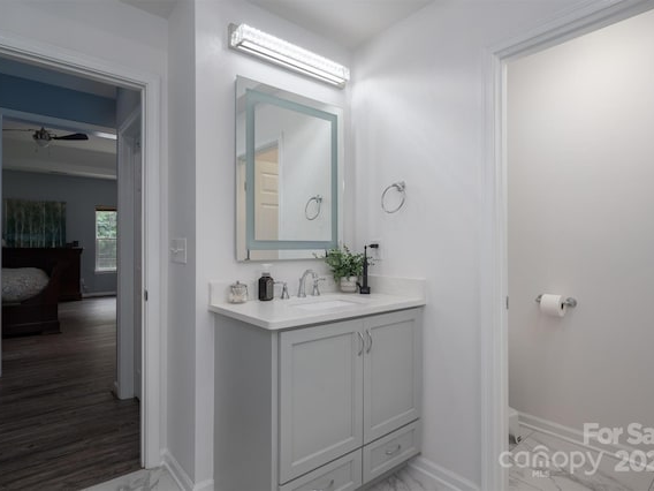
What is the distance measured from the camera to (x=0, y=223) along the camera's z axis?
357cm

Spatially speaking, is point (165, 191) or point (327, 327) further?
point (165, 191)

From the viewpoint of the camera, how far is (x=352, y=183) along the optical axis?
2.56 metres

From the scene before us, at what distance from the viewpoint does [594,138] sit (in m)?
2.27

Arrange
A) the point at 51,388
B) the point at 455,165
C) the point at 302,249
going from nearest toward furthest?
the point at 455,165 < the point at 302,249 < the point at 51,388

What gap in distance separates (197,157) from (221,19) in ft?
2.46

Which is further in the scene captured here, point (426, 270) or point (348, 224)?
point (348, 224)

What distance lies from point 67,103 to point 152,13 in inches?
72.0

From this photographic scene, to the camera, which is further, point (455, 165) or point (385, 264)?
point (385, 264)

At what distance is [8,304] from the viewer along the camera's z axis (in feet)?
16.9

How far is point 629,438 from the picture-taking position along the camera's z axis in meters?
2.13

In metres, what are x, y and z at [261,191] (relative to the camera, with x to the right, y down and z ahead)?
(-0.36, -0.30, 2.15)

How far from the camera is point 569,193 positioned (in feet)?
7.80

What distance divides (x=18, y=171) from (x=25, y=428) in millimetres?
7299

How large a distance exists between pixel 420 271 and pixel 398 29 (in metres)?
1.44

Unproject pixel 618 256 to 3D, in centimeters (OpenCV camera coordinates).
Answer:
(168, 6, 217)

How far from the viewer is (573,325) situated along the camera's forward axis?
7.75 feet

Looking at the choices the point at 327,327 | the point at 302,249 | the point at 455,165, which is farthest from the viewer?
the point at 302,249

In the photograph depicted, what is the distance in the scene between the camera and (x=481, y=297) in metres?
1.83

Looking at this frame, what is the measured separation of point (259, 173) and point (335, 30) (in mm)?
1040

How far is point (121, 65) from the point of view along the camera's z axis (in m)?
2.06

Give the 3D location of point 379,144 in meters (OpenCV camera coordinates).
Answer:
(0.33, -0.63, 2.39)

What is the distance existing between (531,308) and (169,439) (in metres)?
2.39
